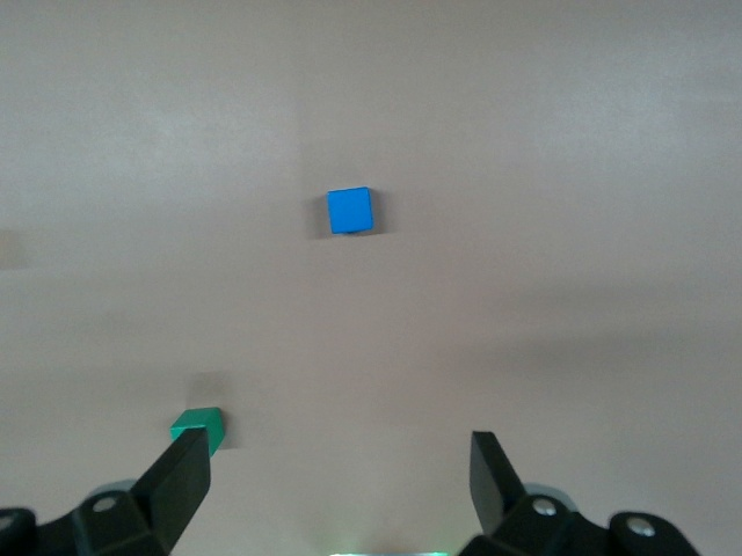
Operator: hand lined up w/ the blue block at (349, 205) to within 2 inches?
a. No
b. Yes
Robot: a.
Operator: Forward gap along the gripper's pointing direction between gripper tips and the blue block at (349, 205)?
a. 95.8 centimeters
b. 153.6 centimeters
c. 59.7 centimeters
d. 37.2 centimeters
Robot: d.
